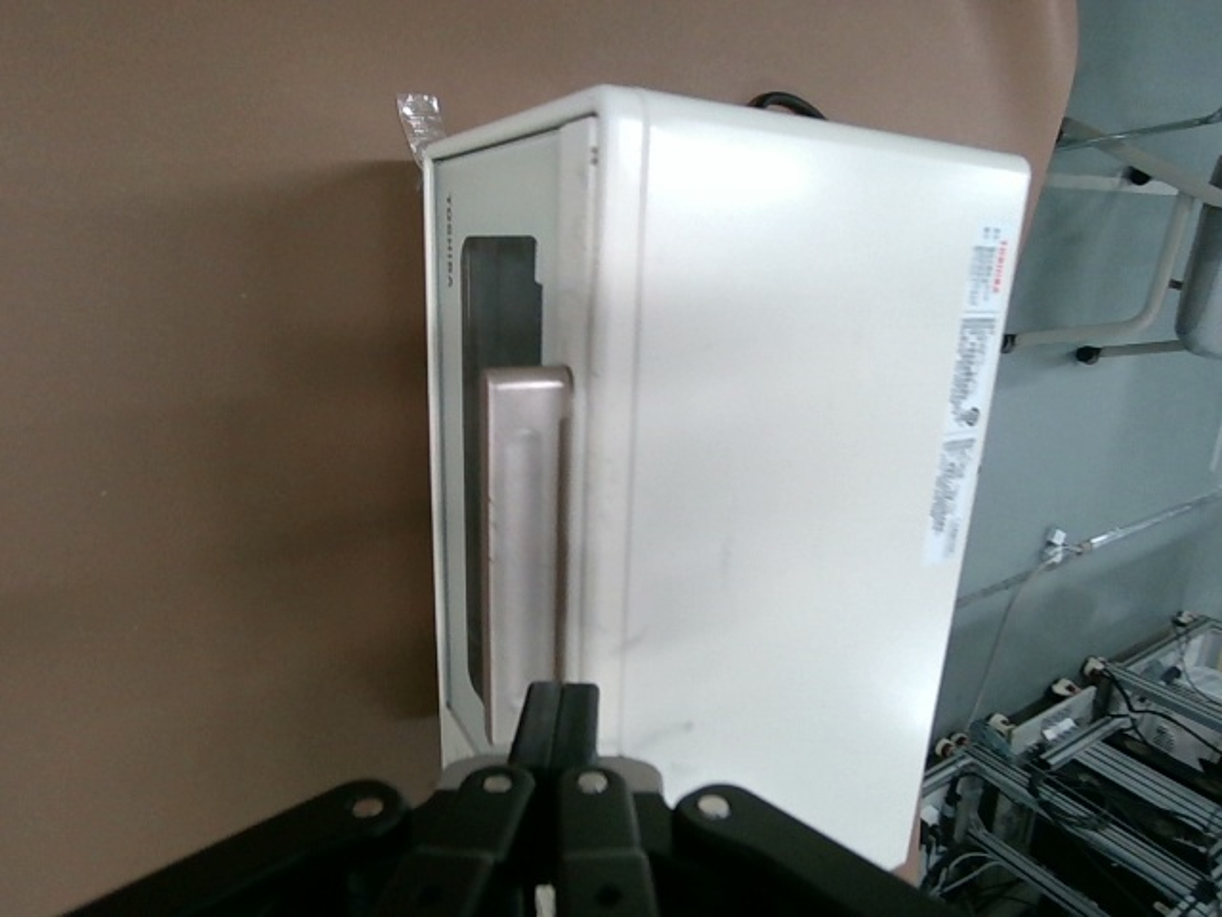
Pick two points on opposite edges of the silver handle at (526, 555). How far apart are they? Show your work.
Physical size ≈ 2.6 cm
Opposite edges: (482, 555), (560, 555)
Size in pixels = 560 - 482 = 78 px
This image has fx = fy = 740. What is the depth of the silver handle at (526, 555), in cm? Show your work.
Depth = focal length * physical size / size in pixels = 740 * 2.6 / 78 = 24.7 cm
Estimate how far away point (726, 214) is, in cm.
22.9
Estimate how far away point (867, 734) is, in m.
0.34
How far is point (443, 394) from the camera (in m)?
0.38
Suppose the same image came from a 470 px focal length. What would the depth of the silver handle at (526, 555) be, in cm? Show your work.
Depth = focal length * physical size / size in pixels = 470 * 2.6 / 78 = 15.7 cm
